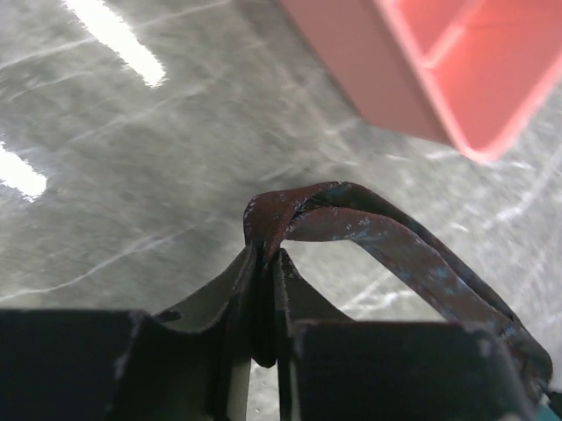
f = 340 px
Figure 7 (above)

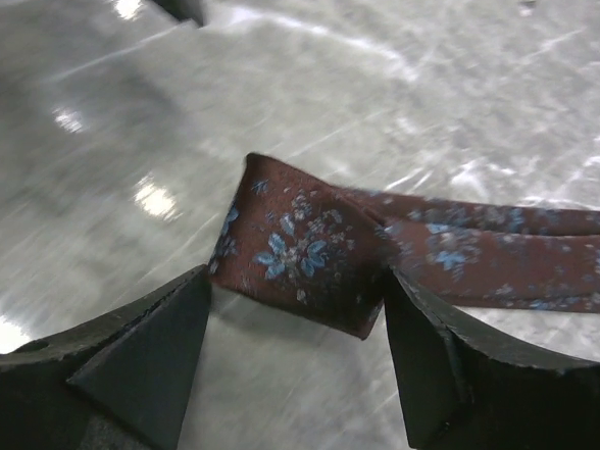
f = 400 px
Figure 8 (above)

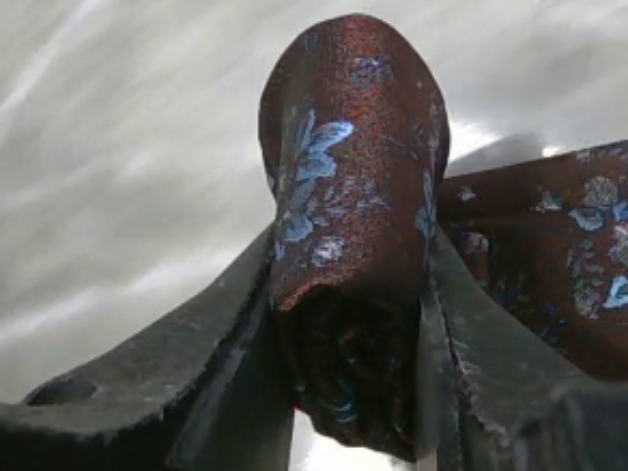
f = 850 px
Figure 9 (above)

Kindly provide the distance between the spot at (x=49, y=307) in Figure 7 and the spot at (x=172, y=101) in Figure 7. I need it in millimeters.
Roughly 133 mm.
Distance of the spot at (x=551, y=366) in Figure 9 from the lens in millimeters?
Roughly 85 mm.
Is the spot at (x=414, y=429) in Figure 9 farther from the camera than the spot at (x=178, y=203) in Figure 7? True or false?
False.
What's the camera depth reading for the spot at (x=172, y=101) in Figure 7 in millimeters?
Roughly 180 mm.
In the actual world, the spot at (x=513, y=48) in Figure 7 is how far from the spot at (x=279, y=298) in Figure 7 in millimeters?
Roughly 226 mm.
